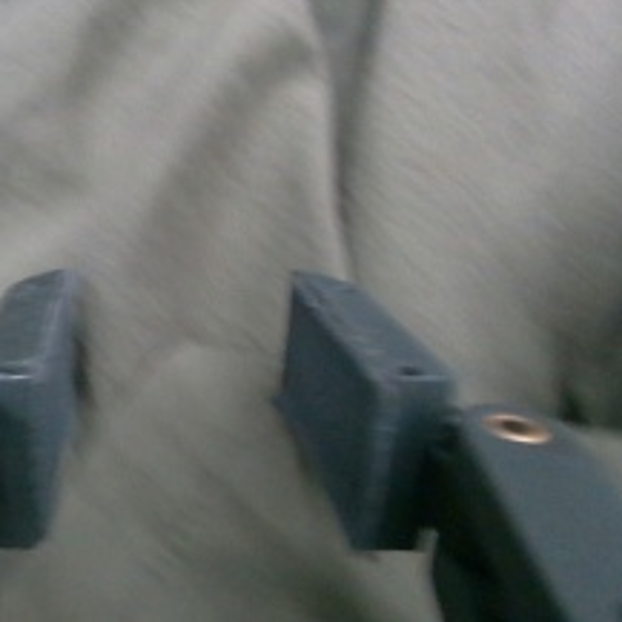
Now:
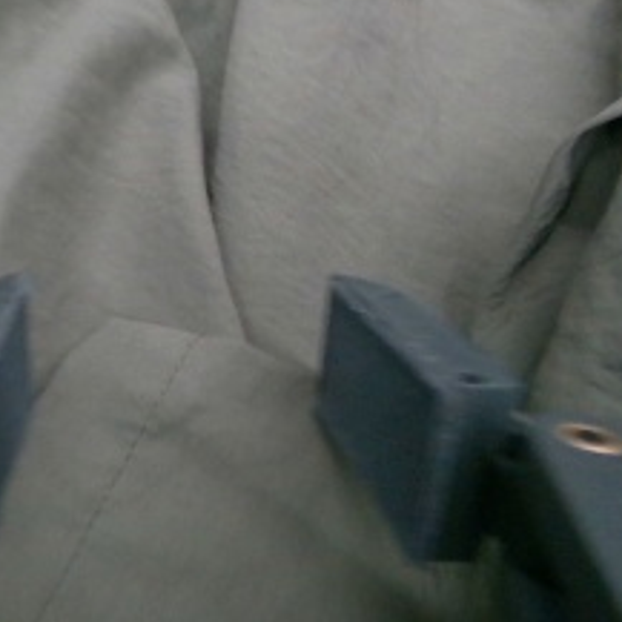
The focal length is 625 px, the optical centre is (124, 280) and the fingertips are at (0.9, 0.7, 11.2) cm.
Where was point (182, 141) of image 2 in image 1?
[312, 156]
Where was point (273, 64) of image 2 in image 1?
[417, 86]
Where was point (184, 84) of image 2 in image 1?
[315, 96]
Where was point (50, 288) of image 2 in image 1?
[169, 288]
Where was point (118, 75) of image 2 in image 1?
[259, 78]
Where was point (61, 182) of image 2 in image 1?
[200, 181]
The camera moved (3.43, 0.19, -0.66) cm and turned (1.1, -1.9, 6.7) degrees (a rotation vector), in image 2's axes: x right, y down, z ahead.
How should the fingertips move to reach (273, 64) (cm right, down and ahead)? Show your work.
In image 1: (417, 86)
Lens distortion: small
Without the rotation = (417, 86) rotated by (-1.1, 1.9, -6.7) degrees = (416, 62)
Shift in x = 416 - 273 = 143 px
Pixels from centre = 416 - 124 = 292 px
Depth = (focal length * move right - pixels from centre * move ahead) / shift = (625 * 3.43 - 292 * (-0.66)) / 143 = (2143.75 - (-192.72)) / 143 = 2336.47 / 143 = 16.3 cm
Right of the camera = (x - centre x) * depth / focal length = (273 - 124) * 16.3 / 625 = 3.9 cm
Down from the camera = (y - centre y) * depth / focal length = (64 - 280) * 16.3 / 625 = -5.6 cm
Offset = (right, down, depth) - fingertips = (3.9, -5.6, 16.3) - (0.9, 0.7, 11.2) = (3.0, -6.3, 5.1) cm
Between the fingers? no
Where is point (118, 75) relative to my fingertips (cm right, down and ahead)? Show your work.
In image 1: (259, 78)
Lens distortion: small
Without the rotation = (259, 78) rotated by (-1.1, 1.9, -6.7) degrees = (256, 74)
Shift in x = 256 - 118 = 138 px
Pixels from centre = 256 - 124 = 132 px
Depth = (focal length * move right - pixels from centre * move ahead) / shift = (625 * 3.43 - 132 * (-0.66)) / 138 = (2143.75 - (-87.12)) / 138 = 2230.87 / 138 = 16.2 cm
Right of the camera = (x - centre x) * depth / focal length = (118 - 124) * 16.2 / 625 = -0.2 cm
Down from the camera = (y - centre y) * depth / focal length = (75 - 280) * 16.2 / 625 = -5.3 cm
Offset = (right, down, depth) - fingertips = (-0.2, -5.3, 16.2) - (0.9, 0.7, 11.2) = (-1.1, -6.0, 5.0) cm
Between the fingers? no
